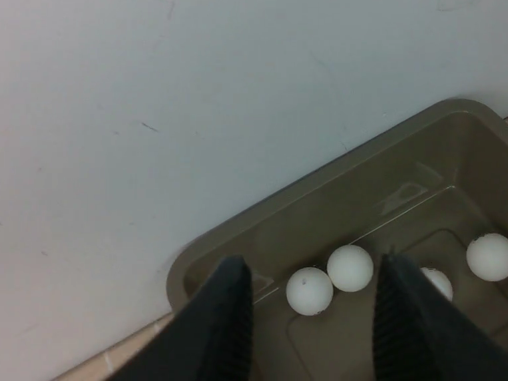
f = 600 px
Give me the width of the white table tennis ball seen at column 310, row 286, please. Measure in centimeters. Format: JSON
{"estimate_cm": 3.9}
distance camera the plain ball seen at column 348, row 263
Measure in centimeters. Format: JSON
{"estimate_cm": 51.0}
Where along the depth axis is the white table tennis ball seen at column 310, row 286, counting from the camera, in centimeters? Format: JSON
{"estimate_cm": 50.4}
